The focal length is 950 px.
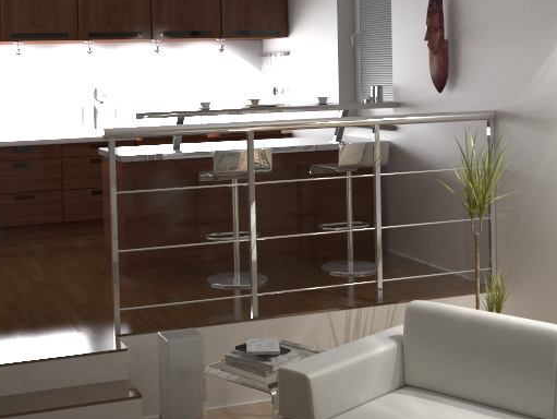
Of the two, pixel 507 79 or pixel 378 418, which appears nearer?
pixel 378 418

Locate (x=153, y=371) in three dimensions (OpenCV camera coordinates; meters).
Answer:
(-0.65, 0.83, 5.01)

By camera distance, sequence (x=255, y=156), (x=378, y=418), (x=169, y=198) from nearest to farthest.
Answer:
1. (x=378, y=418)
2. (x=255, y=156)
3. (x=169, y=198)

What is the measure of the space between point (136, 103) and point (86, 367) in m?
4.21

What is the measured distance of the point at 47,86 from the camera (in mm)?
8104

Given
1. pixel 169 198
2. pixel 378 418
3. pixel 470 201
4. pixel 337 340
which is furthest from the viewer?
pixel 169 198

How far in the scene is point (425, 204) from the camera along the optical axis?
6.44 metres

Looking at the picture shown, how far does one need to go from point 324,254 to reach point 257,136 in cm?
185

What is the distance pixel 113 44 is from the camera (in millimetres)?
8279

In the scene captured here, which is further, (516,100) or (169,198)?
(169,198)

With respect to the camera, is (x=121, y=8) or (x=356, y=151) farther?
(x=121, y=8)

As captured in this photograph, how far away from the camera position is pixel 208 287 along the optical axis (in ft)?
19.4

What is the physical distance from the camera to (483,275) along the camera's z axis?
19.4 feet

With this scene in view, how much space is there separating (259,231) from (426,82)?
1.50m

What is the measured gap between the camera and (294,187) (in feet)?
21.6

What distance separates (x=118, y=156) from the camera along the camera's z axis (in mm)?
6137

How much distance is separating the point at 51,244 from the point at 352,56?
2769 millimetres

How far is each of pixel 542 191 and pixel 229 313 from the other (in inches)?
72.0

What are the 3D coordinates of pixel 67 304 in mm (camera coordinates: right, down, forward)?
(-1218, 545, 5517)

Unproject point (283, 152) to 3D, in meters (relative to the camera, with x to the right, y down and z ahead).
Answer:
(0.04, -0.39, 6.51)

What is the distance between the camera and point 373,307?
5.47 meters

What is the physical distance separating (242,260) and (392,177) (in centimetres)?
123

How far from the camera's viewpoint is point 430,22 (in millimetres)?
5949
